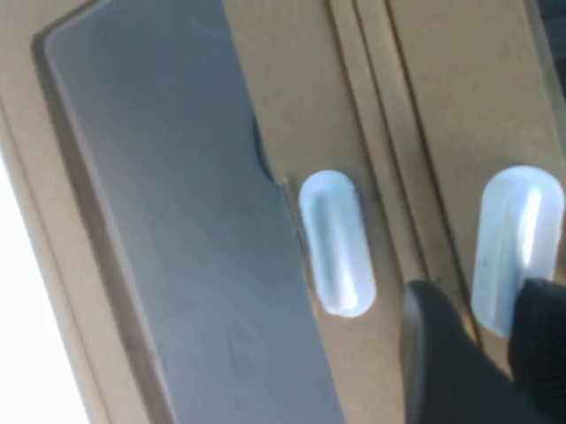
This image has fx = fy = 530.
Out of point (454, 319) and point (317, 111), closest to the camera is point (454, 319).
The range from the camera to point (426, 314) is 9.3 cm.
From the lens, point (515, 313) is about 11.8 cm away.
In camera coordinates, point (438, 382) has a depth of 6.1 cm.
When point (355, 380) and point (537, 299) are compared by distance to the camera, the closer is point (537, 299).
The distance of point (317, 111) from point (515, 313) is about 6.9 cm.
